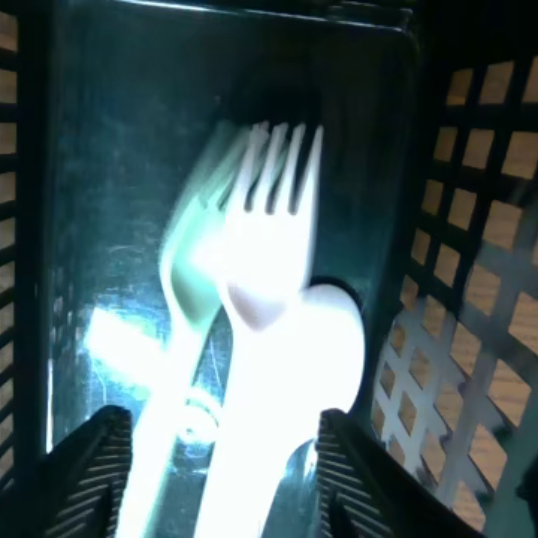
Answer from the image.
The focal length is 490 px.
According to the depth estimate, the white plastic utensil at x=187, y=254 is 0.134 metres from the camera.
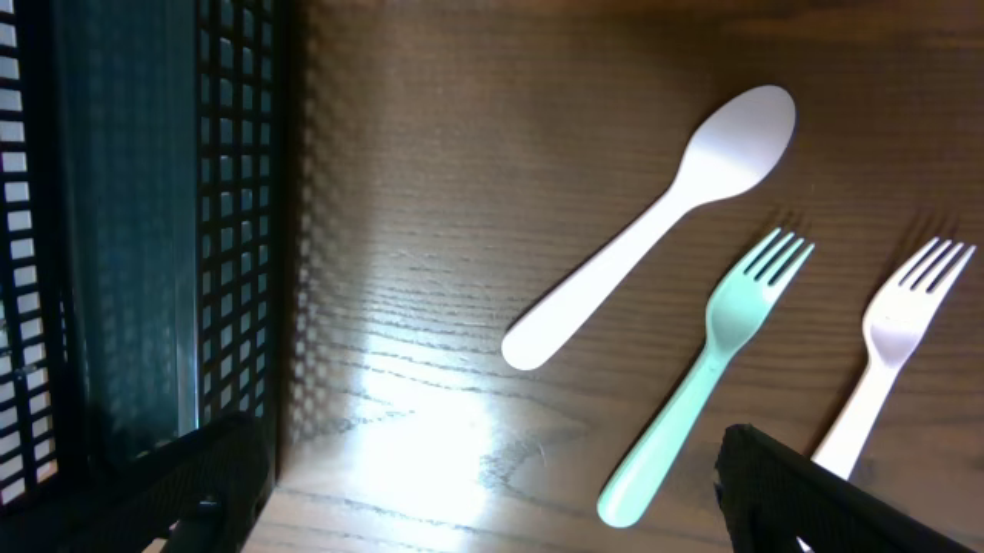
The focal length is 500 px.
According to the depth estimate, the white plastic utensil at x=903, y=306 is 0.212 metres from the camera.
